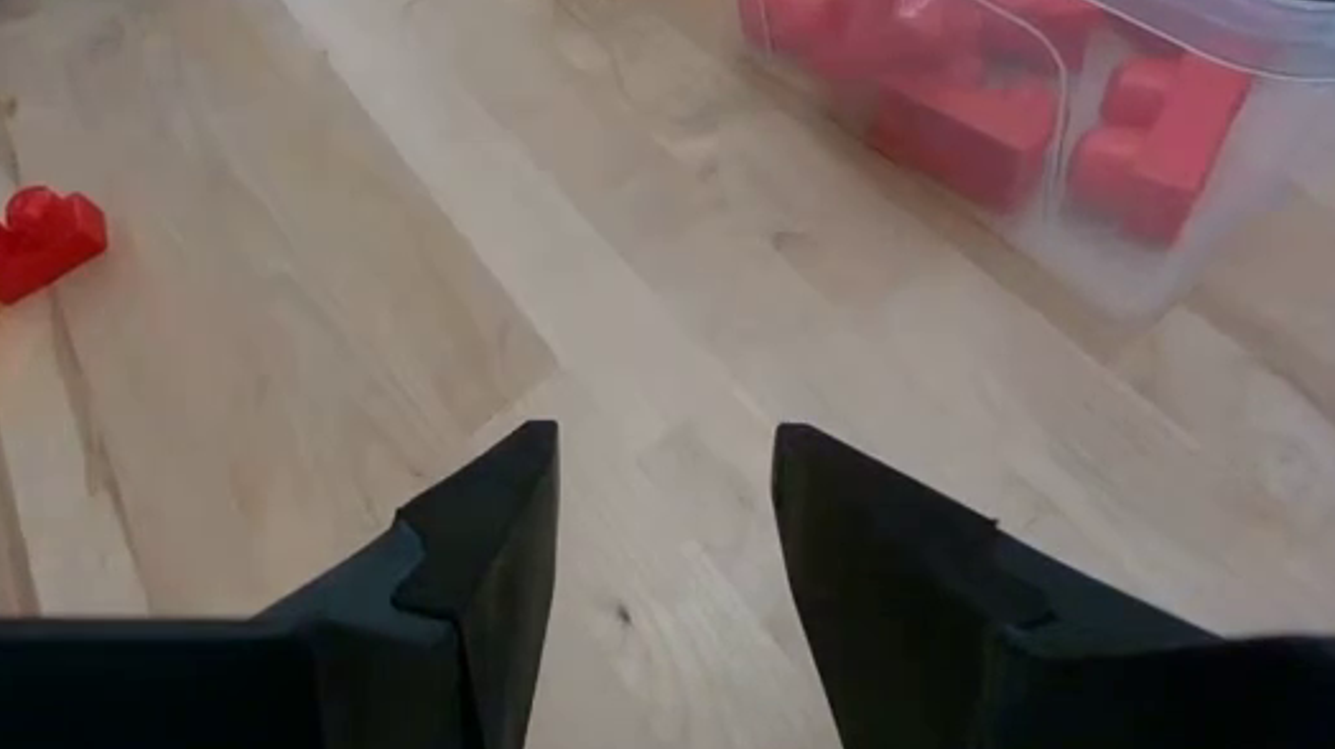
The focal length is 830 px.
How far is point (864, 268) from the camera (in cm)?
31.4
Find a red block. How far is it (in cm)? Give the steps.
Location: (24, 250)
Opposite edges: (11, 204), (55, 279)
Size in the image = sqrt((55 - 11)^2 + (279 - 204)^2) = 87 px
Physical size: about 4.3 cm
Distance = focal length * physical size / size in the image = 830 * 4.3 / 87 = 41.0 cm
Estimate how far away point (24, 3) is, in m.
0.599
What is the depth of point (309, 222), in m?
0.408
